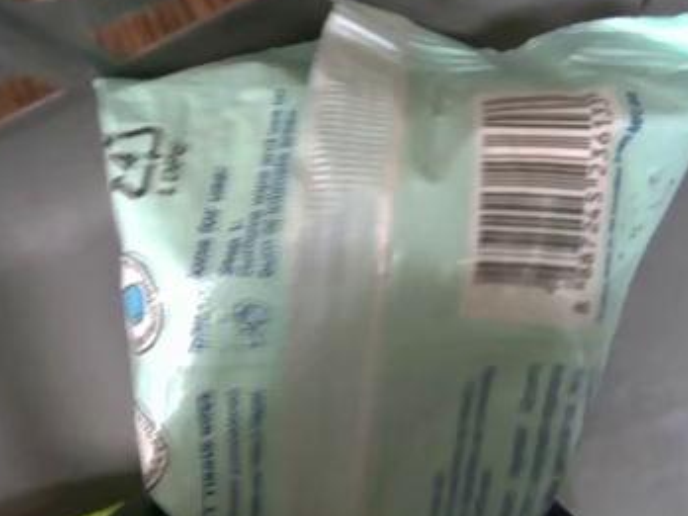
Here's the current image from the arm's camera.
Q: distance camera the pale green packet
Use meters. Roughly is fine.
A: 0.07 m.
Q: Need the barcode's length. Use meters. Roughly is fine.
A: 0.03 m.
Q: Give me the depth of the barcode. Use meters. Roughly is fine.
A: 0.07 m.
